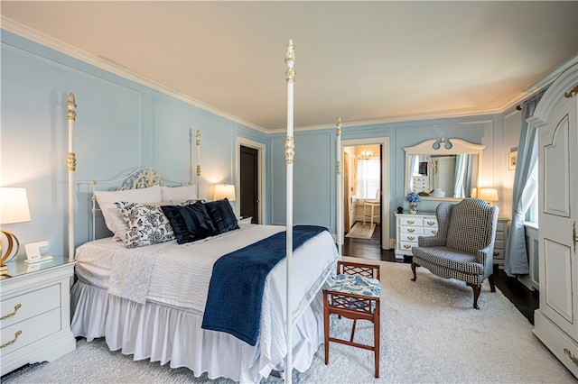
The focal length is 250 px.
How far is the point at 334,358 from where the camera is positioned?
6.10 ft

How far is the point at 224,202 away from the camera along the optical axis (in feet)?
9.79

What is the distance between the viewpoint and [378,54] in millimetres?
2428

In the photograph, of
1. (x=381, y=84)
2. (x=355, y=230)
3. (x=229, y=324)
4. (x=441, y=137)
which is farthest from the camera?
(x=355, y=230)

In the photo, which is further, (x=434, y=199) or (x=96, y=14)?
(x=434, y=199)

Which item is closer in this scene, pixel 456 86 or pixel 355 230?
pixel 456 86

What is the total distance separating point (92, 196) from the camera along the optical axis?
2480 millimetres

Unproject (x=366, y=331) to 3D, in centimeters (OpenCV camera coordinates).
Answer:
(68, 123, 221)

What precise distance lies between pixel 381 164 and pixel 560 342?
3.59m

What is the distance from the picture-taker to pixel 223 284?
156cm

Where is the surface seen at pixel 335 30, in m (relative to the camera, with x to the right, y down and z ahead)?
(0.38, -1.32, 2.04)

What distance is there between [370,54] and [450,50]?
2.38 ft

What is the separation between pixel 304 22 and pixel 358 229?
590 centimetres

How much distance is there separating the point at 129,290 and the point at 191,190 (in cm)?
158

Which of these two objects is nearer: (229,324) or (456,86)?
(229,324)

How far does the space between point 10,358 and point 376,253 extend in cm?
455

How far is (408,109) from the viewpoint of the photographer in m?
4.19

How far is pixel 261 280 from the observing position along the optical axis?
1480 mm

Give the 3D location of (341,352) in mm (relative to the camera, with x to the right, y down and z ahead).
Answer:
(406, 1239, 1925)

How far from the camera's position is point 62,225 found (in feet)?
7.45

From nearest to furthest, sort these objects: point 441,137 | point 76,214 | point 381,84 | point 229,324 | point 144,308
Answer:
1. point 229,324
2. point 144,308
3. point 76,214
4. point 381,84
5. point 441,137

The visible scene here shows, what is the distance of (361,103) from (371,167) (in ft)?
14.6

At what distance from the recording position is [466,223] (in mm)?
3117
